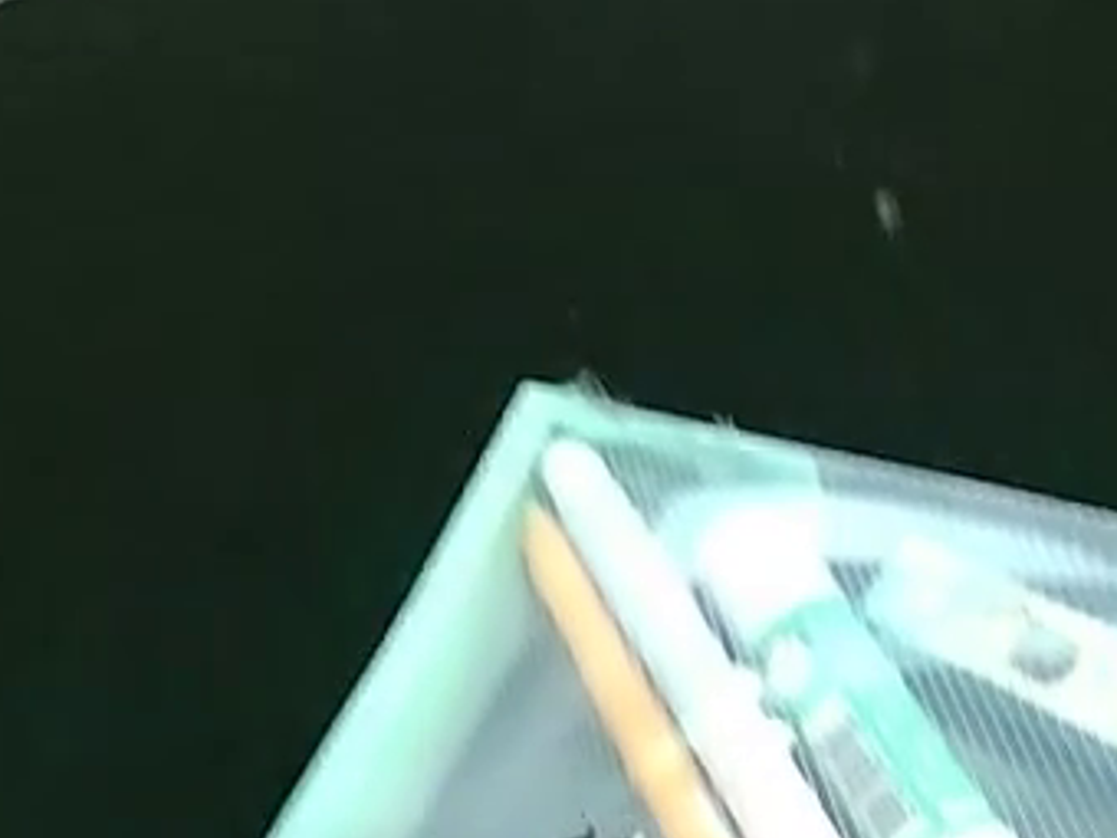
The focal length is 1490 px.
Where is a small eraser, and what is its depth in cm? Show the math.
Pixel: (947, 609)
Edges: (1036, 708), (1089, 616)
Apparent size = sqrt((1089 - 1036)^2 + (708 - 616)^2) = 106 px
Real size: about 1.8 cm
Distance = focal length * real size / apparent size = 1490 * 1.8 / 106 = 25.3 cm
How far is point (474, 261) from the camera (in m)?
0.307
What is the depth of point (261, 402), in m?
0.305
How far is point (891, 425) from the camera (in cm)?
26.6
